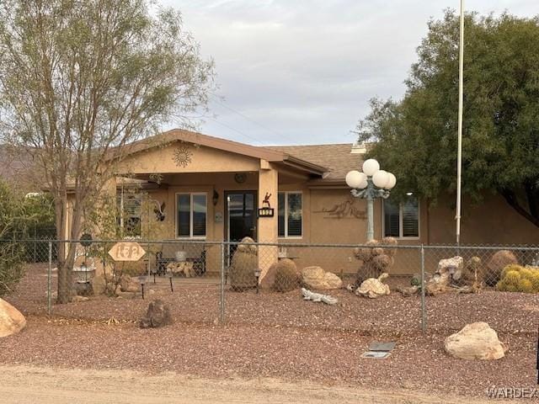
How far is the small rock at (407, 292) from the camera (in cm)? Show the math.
Edge pixels: (396, 290), (420, 289)
Physical size ≈ 42.1 cm
Apparent size = sqrt((420 - 396)^2 + (290 - 289)^2) = 24 px
Focal length ≈ 600 px
Depth = focal length * physical size / apparent size = 600 * 42.1 / 24 = 1052.5 cm
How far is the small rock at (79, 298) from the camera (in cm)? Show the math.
Edge pixels: (71, 298), (89, 299)
Physical size ≈ 32.3 cm
Apparent size = sqrt((89 - 71)^2 + (299 - 298)^2) = 18 px
Depth = focal length * physical size / apparent size = 600 * 32.3 / 18 = 1076.7 cm
